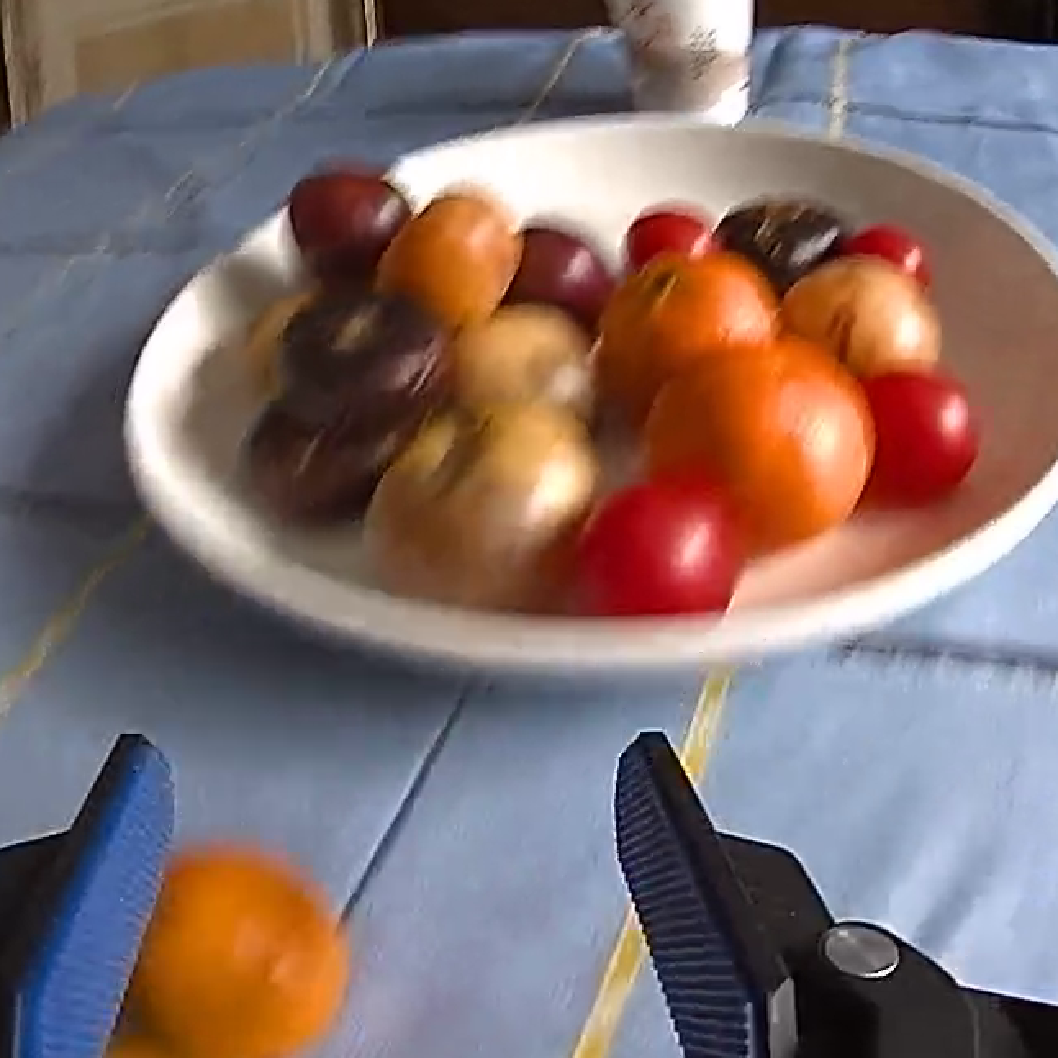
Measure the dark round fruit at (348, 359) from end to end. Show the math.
True size: about 4.0 cm
Edge pixels: (277, 359), (449, 359)
Size in pixels = 449 - 277 = 172 px
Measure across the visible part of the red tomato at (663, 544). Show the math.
True size: about 3.1 cm
Edge pixels: (577, 544), (741, 544)
Size in pixels = 741 - 577 = 164 px
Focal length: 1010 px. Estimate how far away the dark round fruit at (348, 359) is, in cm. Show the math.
Depth = focal length * true size / size in pixels = 1010 * 4.0 / 172 = 23.5 cm
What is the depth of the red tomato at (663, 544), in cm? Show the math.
Depth = focal length * true size / size in pixels = 1010 * 3.1 / 164 = 19.1 cm
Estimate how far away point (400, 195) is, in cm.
28.2
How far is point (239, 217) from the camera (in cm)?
43.9
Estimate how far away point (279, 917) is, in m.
0.143
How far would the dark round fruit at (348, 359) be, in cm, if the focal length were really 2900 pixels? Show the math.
Depth = focal length * true size / size in pixels = 2900 * 4.0 / 172 = 67.4 cm
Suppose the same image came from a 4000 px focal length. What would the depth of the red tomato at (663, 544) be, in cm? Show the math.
Depth = focal length * true size / size in pixels = 4000 * 3.1 / 164 = 75.6 cm
